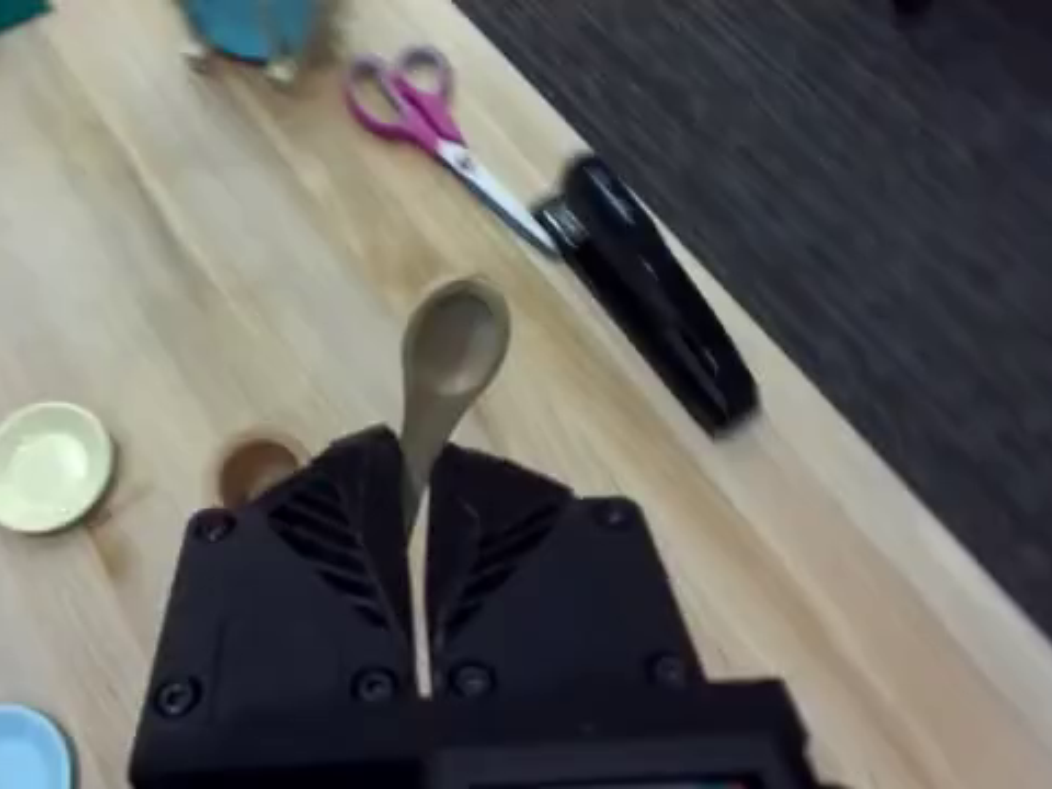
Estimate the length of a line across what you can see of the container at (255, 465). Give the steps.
Physical span ≈ 4.9 cm
Opposite edges: (211, 490), (290, 439)
Apparent span = √((290 − 211)² + (490 − 439)²) = 94 px
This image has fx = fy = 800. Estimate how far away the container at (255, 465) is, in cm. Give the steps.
Distance from the camera = focal length × physical span / apparent span = 800 × 4.9 / 94 = 41.7 cm
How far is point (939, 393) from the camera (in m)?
1.339
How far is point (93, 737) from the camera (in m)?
0.424
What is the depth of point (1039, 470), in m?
1.282
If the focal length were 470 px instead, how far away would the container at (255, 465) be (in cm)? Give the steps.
Distance from the camera = focal length × physical span / apparent span = 470 × 4.9 / 94 = 24.5 cm
